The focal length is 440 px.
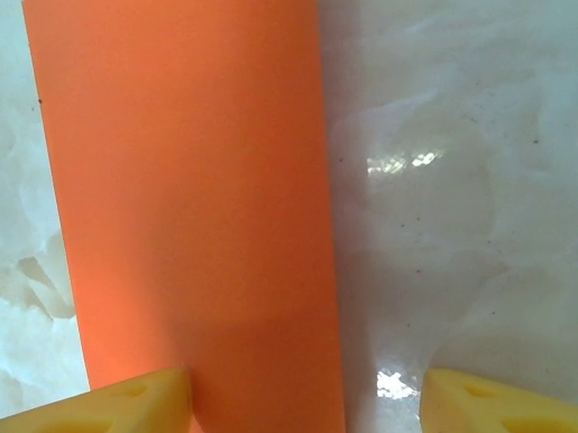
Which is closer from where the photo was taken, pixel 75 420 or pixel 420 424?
pixel 75 420

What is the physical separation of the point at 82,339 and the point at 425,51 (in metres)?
0.11

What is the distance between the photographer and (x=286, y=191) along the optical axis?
83 mm

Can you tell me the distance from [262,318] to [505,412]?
0.05 m

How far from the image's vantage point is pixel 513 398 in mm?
73

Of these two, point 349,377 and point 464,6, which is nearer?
point 464,6

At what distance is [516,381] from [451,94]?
2.25 inches

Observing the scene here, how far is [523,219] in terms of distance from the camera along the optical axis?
0.08m

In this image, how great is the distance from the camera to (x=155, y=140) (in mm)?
89

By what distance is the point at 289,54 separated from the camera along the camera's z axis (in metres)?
0.08

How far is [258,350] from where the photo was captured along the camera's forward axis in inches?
3.50

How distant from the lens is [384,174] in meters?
0.09

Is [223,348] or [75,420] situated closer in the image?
[75,420]

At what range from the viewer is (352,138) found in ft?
0.29

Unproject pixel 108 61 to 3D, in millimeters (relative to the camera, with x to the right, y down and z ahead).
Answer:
(-37, -32, 91)

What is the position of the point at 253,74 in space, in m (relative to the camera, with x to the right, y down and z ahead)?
(-0.006, -0.025, 0.079)

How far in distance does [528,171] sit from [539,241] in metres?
0.01

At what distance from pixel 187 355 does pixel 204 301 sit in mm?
14

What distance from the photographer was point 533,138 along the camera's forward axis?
0.249 feet

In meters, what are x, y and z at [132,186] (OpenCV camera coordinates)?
(-0.033, -0.006, 0.095)
